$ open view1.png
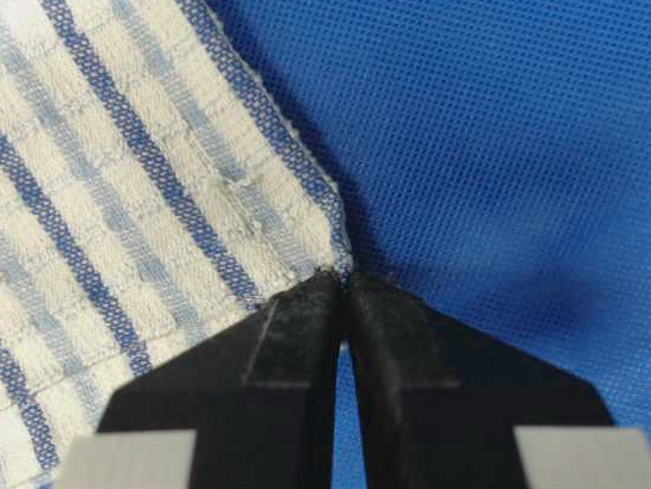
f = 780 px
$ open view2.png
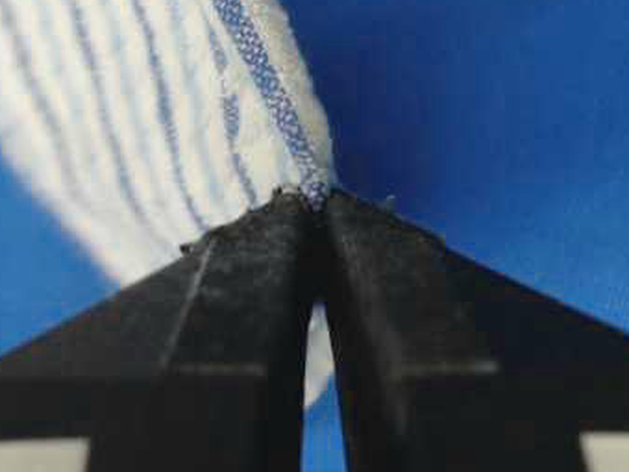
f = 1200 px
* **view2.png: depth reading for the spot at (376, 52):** 296 millimeters
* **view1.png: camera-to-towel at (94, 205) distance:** 179 millimeters
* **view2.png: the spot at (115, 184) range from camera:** 290 millimeters
